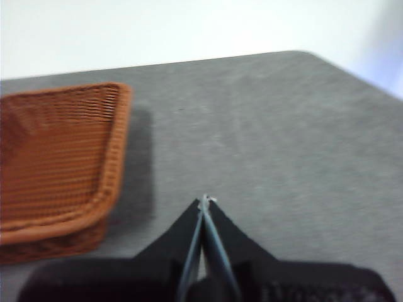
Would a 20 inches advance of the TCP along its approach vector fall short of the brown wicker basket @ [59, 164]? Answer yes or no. No
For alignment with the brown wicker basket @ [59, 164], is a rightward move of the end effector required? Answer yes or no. No
